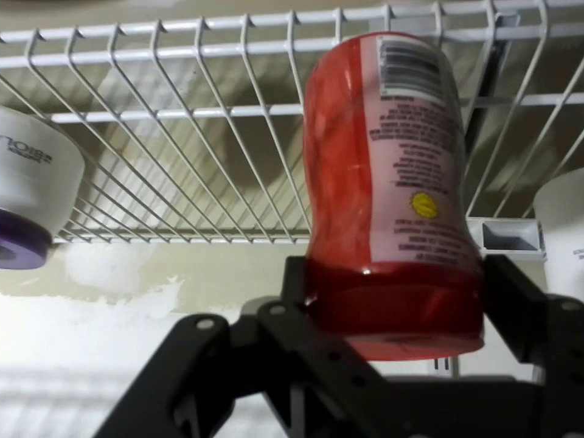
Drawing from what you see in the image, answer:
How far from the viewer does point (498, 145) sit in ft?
0.954

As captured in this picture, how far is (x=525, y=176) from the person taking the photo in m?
0.328

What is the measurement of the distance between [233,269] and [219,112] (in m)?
0.275

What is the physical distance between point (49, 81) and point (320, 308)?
22.9cm

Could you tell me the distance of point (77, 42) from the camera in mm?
254

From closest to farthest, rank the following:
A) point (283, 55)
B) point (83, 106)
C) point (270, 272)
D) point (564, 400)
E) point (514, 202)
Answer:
1. point (564, 400)
2. point (283, 55)
3. point (83, 106)
4. point (514, 202)
5. point (270, 272)

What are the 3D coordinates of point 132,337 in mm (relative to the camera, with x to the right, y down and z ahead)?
(-183, 137, 526)

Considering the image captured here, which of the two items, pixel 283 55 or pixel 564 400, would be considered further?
pixel 283 55

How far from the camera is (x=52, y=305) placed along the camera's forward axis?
1.816 feet

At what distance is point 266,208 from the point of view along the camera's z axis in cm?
43.4

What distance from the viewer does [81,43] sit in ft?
0.833

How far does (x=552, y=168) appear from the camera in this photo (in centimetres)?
31.6

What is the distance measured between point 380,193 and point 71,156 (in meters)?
0.253

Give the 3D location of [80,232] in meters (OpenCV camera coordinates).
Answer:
(-0.245, 0.015, 0.532)

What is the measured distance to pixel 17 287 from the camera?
567 millimetres

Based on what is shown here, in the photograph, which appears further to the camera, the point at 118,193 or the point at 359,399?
the point at 118,193

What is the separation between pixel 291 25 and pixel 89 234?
404 mm

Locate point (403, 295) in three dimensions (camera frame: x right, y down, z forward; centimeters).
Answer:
(3.4, 2.4, 13.4)

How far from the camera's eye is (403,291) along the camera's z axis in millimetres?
135

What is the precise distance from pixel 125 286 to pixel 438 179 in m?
0.473

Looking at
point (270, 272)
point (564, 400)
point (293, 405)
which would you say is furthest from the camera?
point (270, 272)

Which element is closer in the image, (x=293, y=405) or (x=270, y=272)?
(x=293, y=405)

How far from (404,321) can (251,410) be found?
0.399m
